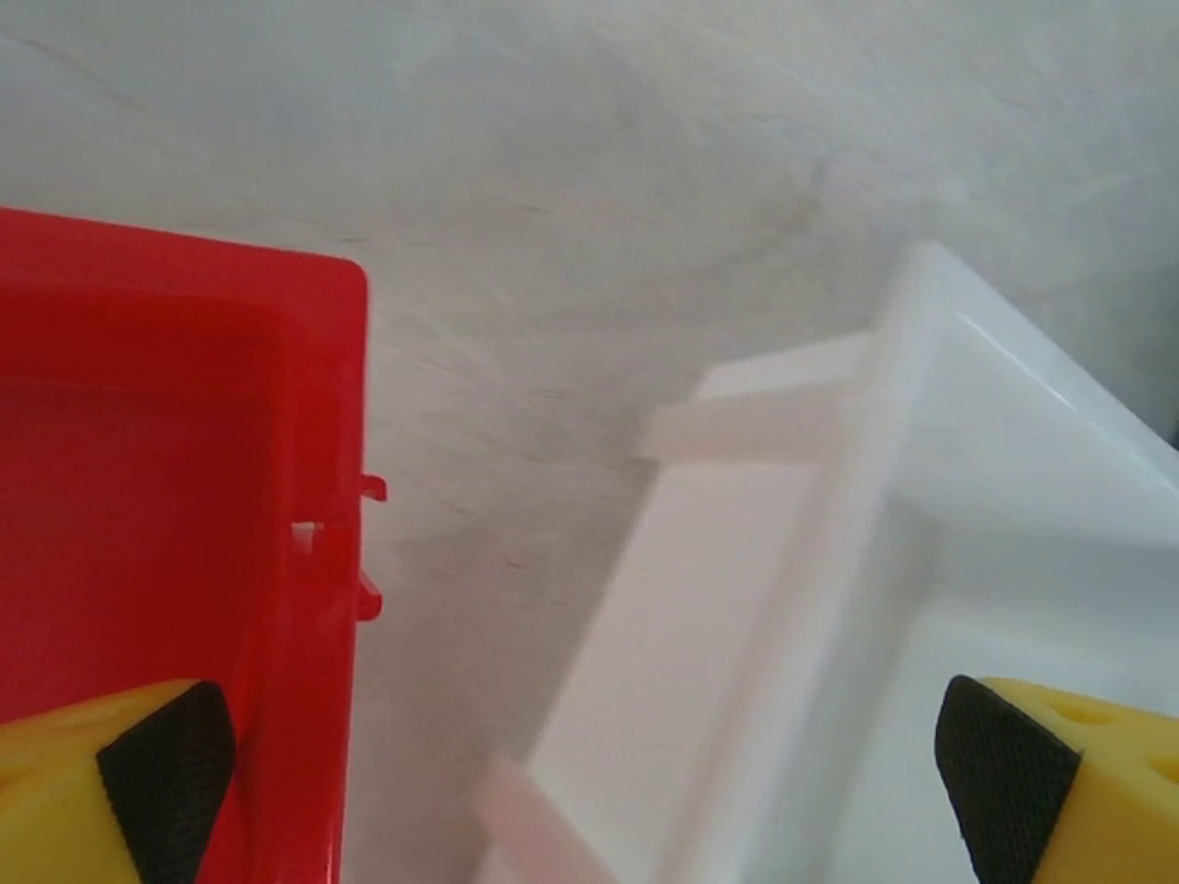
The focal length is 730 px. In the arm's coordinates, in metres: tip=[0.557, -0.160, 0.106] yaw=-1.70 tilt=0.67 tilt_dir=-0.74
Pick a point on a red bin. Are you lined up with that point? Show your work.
Red bin: at (150, 463)
Where the gripper would land if lowered straight down: (438, 623)
Gap right in the image ≈ -0.059 m
Gap up in the image ≈ 0.036 m
Image right, in the arm's axes = (cos(yaw), sin(yaw)) = (cos(-1.70), sin(-1.70)) = (-0.129, -0.992)
Image up, in the arm's axes = (-sin(yaw), cos(yaw)) = (0.992, -0.129)
Move = gap right × image right + gap up × image up = -0.059 × (-0.129, -0.992) + 0.036 × (0.992, -0.129) = (0.043, 0.054) m
Target = tip + move = (0.557, -0.160) + (0.043, 0.054) = (0.600, -0.106) m
Length of the move = √(0.043² + 0.054²) = 0.069 m
Lined up (within 0.02 m)? 0.069 ≥ 0.02, so no
